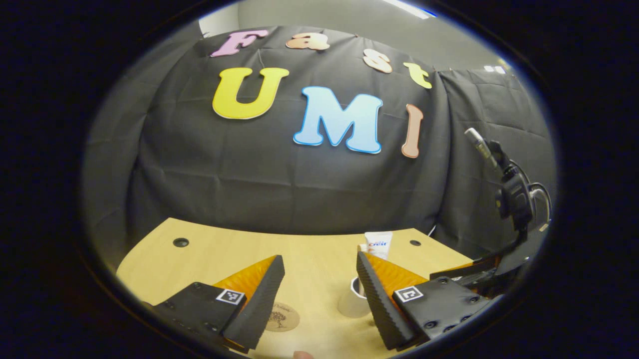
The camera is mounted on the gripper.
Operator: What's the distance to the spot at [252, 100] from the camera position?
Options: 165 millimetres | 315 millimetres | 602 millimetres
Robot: 602 millimetres
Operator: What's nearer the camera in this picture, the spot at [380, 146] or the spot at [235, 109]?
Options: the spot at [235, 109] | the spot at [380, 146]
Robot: the spot at [235, 109]
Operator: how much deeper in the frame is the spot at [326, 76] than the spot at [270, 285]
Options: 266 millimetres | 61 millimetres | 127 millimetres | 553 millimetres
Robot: 553 millimetres
